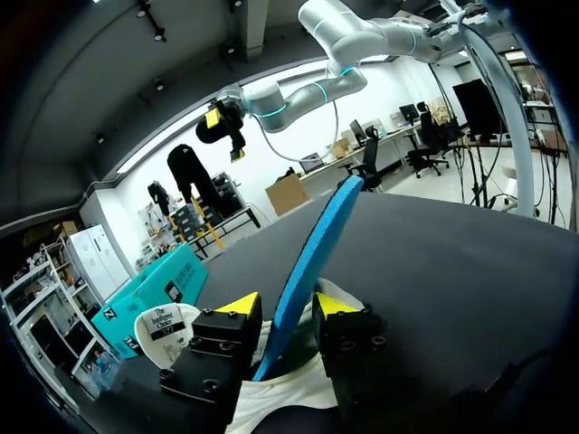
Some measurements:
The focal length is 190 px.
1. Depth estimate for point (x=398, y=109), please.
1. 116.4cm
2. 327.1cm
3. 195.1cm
2.
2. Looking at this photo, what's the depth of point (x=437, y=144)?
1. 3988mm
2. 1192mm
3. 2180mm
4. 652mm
3.
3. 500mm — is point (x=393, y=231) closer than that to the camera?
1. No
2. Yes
2.
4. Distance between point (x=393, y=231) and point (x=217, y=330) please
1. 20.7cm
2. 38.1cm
2.
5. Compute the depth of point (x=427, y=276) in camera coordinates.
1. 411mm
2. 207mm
2.
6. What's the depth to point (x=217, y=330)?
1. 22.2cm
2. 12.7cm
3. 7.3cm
3.
